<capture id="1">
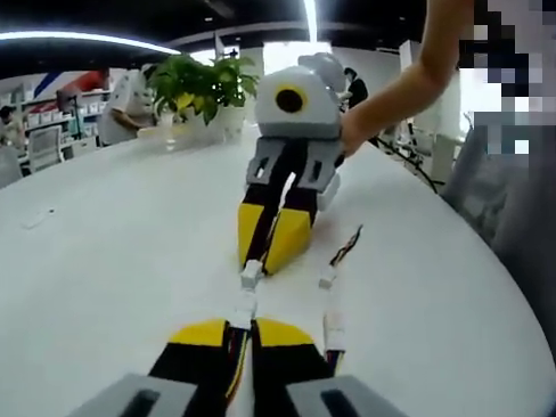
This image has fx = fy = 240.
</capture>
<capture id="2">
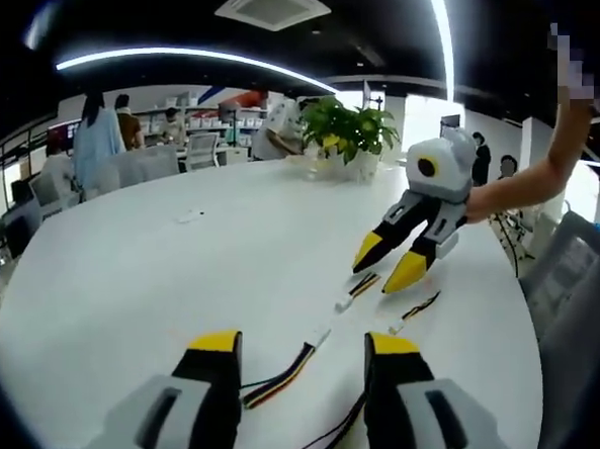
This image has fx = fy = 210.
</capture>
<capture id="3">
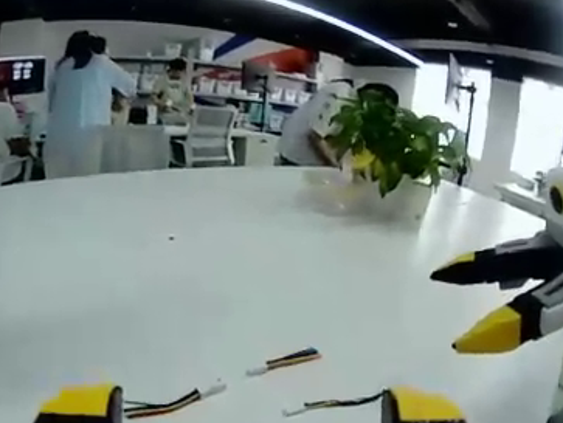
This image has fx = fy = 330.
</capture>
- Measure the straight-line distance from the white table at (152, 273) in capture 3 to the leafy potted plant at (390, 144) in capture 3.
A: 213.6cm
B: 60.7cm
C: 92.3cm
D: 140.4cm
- B
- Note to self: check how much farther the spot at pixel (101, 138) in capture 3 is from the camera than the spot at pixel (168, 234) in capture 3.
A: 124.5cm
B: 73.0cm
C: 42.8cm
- B
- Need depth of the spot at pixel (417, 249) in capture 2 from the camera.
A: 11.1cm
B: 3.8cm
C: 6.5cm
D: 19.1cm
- D
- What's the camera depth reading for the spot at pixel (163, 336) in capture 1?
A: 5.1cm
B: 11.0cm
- B
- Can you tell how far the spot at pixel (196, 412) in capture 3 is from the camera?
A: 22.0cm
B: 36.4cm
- A
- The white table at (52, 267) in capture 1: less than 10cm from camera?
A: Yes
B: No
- B
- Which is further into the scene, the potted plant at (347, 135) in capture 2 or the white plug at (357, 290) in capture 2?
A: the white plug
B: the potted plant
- B
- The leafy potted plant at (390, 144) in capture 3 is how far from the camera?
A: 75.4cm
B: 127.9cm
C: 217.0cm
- A
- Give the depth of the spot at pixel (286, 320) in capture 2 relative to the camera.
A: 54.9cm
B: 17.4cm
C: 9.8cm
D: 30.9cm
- B
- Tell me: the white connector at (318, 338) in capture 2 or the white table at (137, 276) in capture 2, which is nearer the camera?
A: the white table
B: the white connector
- B
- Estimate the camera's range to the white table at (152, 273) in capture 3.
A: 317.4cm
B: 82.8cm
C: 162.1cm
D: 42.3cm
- D
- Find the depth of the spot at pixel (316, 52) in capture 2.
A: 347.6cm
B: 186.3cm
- A
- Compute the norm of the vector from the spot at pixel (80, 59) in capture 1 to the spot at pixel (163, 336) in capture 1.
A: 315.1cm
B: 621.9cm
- B
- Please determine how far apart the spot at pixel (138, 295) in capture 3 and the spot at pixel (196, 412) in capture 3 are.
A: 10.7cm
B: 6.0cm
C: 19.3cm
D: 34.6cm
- C
